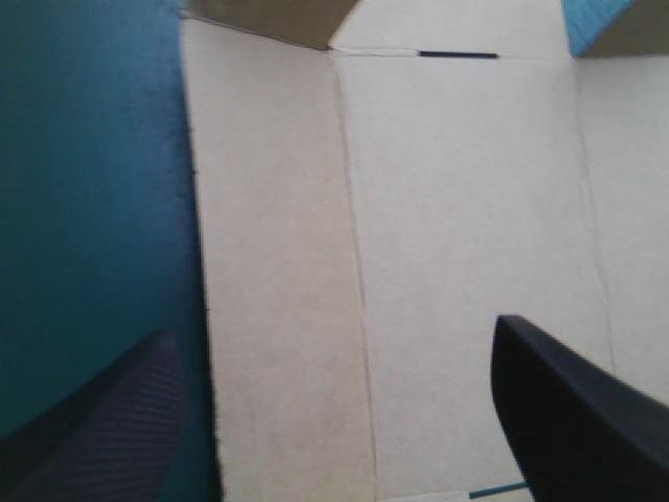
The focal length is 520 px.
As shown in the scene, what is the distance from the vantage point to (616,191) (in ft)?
1.24

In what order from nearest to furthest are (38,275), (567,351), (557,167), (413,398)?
1. (567,351)
2. (38,275)
3. (413,398)
4. (557,167)

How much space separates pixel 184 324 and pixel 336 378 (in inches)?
3.68

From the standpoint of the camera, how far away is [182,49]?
0.30 metres

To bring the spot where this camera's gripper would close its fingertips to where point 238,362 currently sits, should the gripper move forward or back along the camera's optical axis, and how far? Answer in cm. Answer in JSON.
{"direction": "forward", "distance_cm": 17.3}

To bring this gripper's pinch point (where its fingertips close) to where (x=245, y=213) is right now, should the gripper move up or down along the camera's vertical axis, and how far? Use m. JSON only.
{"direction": "up", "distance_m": 0.038}

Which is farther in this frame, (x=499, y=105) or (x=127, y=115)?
(x=499, y=105)

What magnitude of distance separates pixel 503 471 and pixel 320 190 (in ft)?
0.69

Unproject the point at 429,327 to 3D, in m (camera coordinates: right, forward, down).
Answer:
(0.062, 0.326, 0.065)

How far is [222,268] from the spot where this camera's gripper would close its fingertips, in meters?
0.19

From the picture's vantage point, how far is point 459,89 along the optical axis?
352 mm

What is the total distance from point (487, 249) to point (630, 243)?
11.7cm

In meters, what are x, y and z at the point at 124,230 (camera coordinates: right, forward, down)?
(-0.113, 0.285, 0.003)

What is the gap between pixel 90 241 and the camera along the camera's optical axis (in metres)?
0.28

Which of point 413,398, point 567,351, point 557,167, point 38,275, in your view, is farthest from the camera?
point 557,167

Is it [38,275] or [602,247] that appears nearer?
[38,275]

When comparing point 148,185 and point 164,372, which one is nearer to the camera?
point 164,372

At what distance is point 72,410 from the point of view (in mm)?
84

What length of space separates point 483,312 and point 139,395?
0.28 m

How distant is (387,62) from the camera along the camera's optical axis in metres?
0.34

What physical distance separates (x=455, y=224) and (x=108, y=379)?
0.28 m

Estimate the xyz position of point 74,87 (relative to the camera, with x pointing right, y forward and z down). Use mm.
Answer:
(-141, 287, -76)

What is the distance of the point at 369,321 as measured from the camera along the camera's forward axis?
317mm

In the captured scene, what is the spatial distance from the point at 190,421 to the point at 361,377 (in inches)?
3.93

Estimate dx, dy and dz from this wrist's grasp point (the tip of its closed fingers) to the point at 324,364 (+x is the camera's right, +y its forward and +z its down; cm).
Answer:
(-0.5, 18.7, 5.1)

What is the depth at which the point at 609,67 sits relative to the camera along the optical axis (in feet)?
1.27

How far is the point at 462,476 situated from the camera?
322 millimetres
